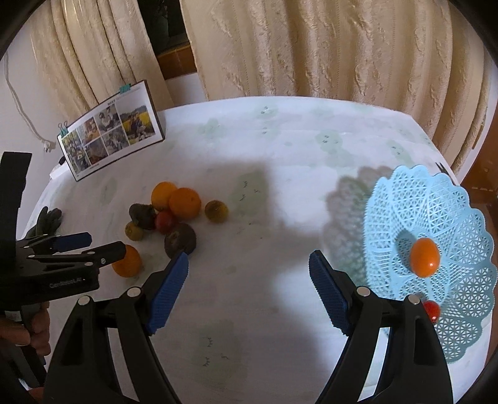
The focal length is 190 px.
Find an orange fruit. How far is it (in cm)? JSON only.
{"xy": [184, 199], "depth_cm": 21.0}
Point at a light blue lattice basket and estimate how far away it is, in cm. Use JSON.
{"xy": [410, 191], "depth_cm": 16.1}
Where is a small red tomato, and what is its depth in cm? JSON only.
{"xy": [166, 220], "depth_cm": 20.7}
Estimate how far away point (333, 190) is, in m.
0.220
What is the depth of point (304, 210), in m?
0.210
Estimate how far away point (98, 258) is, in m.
0.120
